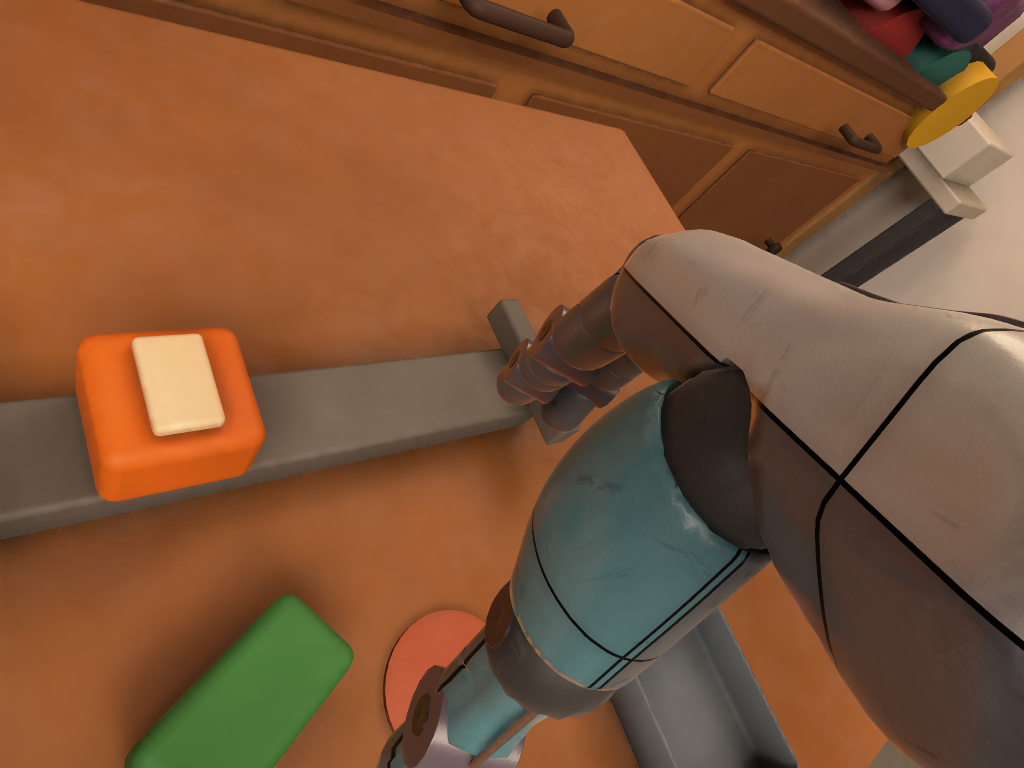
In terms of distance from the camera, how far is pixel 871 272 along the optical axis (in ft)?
8.336

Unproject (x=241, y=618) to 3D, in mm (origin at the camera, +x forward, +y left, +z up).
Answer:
(322, 144, -125)

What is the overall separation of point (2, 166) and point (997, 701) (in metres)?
0.510

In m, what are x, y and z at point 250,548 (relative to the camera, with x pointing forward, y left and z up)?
(0.342, 0.148, -0.093)

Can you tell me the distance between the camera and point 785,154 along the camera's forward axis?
1.694 metres

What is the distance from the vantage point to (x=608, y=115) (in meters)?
1.209

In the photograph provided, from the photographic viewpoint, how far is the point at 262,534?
34.9 centimetres

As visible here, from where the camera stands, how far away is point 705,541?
3.67 inches

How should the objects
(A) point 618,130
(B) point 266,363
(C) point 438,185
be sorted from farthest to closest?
(A) point 618,130, (C) point 438,185, (B) point 266,363

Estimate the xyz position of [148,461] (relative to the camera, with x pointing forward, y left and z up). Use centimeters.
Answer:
(26.5, 16.0, -3.4)

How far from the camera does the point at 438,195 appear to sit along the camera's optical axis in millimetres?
592

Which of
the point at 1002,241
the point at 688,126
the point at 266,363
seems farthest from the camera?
the point at 1002,241

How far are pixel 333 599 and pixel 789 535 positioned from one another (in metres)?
0.324

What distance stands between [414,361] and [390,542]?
0.126m

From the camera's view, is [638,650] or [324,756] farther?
[324,756]

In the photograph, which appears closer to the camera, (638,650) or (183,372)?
(638,650)

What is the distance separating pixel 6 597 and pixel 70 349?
0.137m

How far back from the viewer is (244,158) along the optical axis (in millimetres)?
484

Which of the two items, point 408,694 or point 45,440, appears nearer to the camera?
point 45,440

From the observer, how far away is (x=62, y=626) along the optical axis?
0.282 meters

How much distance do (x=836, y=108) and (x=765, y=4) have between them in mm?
620

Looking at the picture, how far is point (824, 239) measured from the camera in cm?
278.8

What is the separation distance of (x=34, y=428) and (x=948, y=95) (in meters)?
2.212
